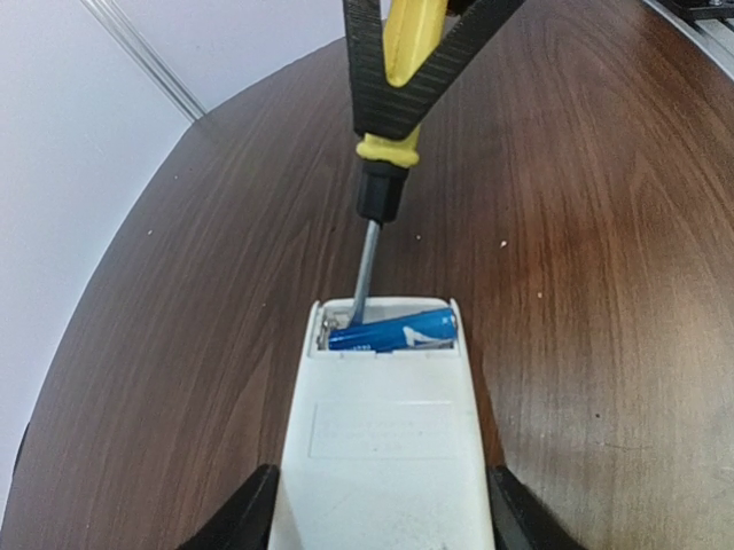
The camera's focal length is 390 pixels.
Let me know the depth of the spot at pixel 246,213. Use mm. Digits only. 285
Estimate the true distance between the white remote control @ 384,448 and the blue batteries @ 392,332. Use mm. Digits only. 46
How far away from the viewer does the white remote control @ 384,448 sit in mm? Digits only. 92
